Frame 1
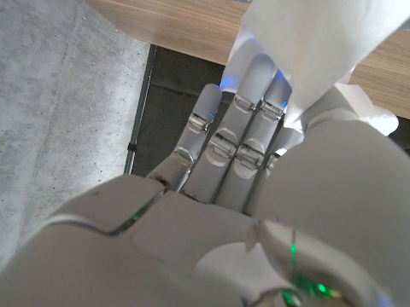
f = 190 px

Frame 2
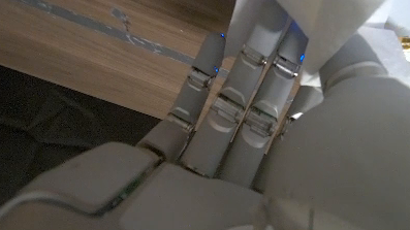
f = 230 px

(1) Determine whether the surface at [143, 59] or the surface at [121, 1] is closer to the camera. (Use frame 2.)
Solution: surface at [121, 1]
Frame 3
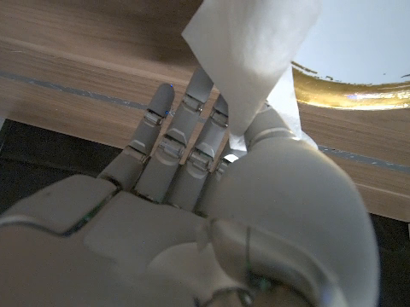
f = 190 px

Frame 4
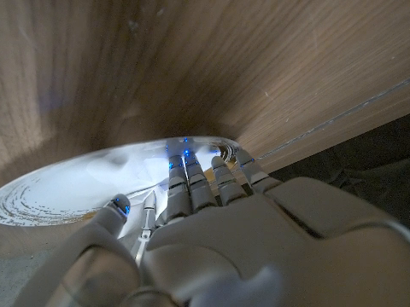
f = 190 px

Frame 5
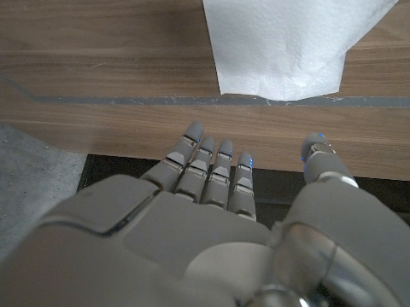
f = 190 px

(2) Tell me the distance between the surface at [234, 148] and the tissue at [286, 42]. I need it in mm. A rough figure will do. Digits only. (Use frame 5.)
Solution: 247
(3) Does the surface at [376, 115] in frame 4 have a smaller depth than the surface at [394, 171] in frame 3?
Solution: yep
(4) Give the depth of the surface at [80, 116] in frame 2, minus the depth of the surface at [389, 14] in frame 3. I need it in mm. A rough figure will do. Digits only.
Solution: 349
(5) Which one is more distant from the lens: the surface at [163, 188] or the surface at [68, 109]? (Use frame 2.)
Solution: surface at [68, 109]
